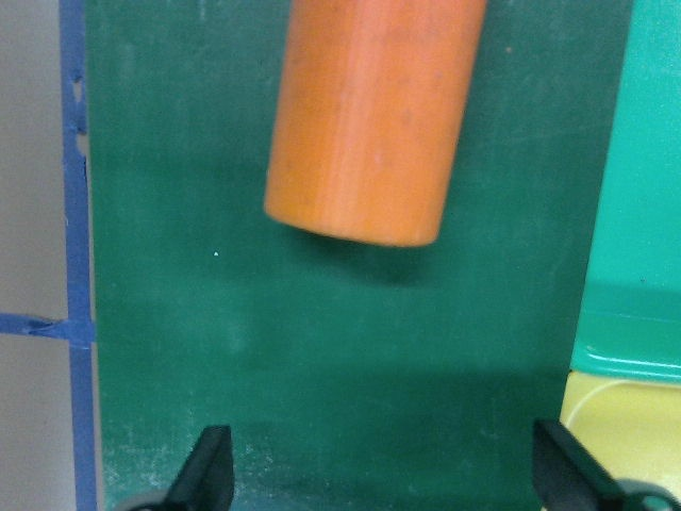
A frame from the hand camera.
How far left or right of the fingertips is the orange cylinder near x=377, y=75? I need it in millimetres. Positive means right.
-4
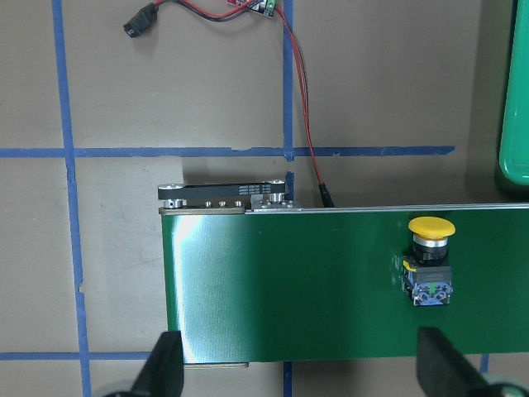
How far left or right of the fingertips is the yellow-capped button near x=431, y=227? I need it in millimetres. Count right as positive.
136
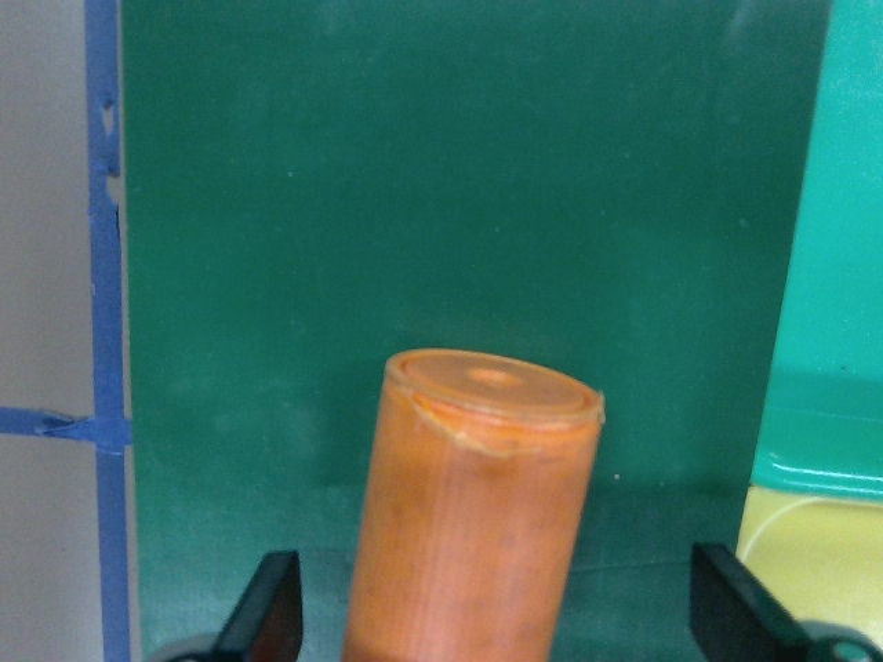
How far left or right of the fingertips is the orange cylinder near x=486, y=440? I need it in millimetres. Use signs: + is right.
-4
